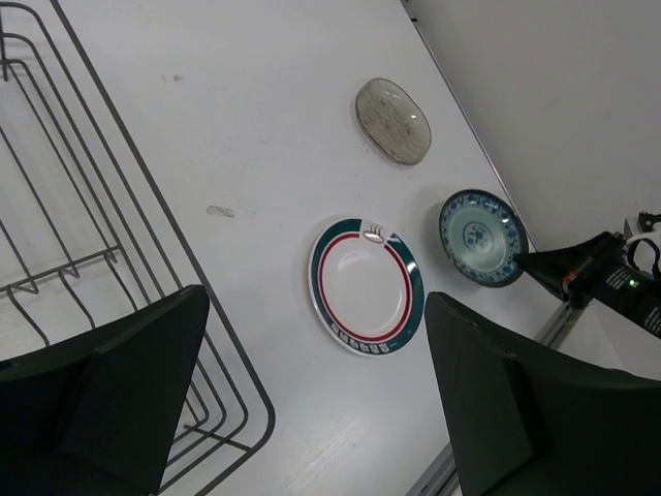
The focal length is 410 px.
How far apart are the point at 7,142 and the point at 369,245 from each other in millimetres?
393

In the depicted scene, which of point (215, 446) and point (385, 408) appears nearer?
point (215, 446)

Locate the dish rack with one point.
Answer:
(124,207)

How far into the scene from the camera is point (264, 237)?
466 mm

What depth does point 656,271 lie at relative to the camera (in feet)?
1.562

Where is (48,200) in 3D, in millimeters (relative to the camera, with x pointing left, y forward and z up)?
(251, 357, 45)

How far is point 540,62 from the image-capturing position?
2.369 ft

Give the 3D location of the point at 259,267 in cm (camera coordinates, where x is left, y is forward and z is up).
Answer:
(7.8, 45.0, -1.7)

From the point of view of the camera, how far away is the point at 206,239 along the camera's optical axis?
0.426m

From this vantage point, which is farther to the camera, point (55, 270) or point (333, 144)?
point (333, 144)

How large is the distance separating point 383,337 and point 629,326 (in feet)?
1.912

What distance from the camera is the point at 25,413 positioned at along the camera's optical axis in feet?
0.208

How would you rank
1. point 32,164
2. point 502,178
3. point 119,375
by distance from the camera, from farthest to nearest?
point 502,178 → point 32,164 → point 119,375

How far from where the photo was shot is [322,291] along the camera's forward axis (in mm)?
477

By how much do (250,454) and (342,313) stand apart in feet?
0.736

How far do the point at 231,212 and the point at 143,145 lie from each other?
113mm

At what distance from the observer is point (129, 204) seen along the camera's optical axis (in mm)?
395

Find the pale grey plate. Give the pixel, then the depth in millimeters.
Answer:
(392,121), 656 millimeters

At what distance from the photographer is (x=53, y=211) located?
1.169 feet
